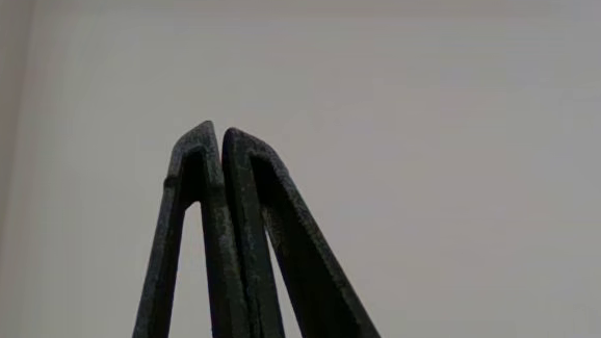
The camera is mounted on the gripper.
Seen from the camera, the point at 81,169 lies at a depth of 11.7 inches.
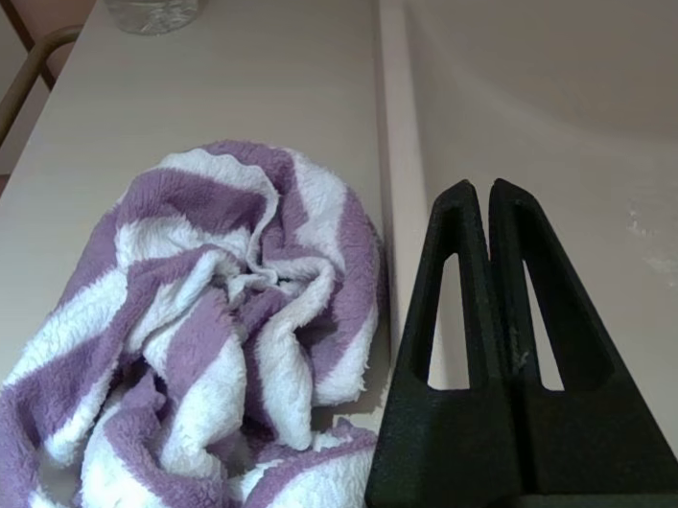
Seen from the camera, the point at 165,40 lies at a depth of 20.0 inches.
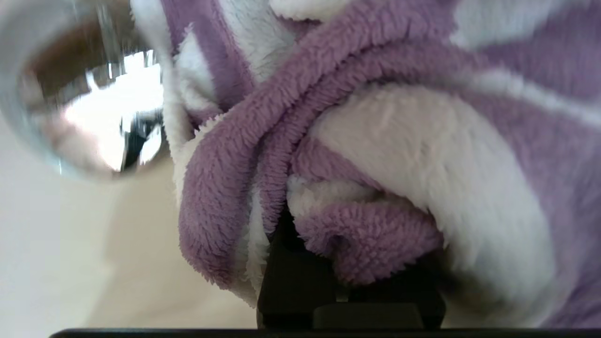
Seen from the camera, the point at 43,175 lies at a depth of 6.1 inches.
